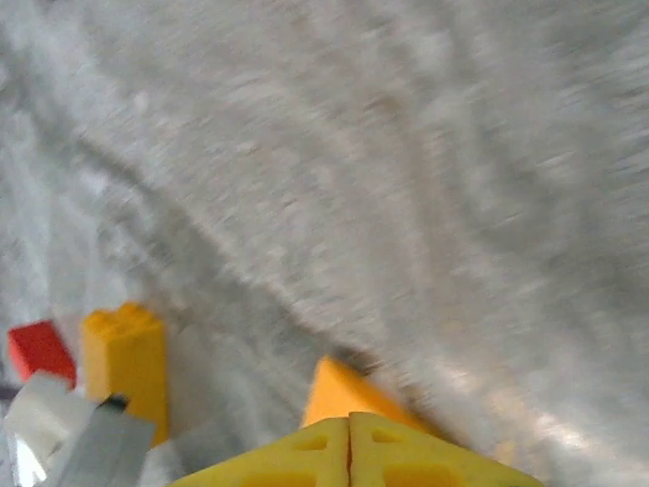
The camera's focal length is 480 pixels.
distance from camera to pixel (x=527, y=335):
119 mm
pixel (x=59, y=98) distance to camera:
308 mm
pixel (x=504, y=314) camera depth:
122 mm
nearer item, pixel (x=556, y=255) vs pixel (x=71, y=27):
pixel (x=556, y=255)
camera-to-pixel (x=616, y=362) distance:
105 mm
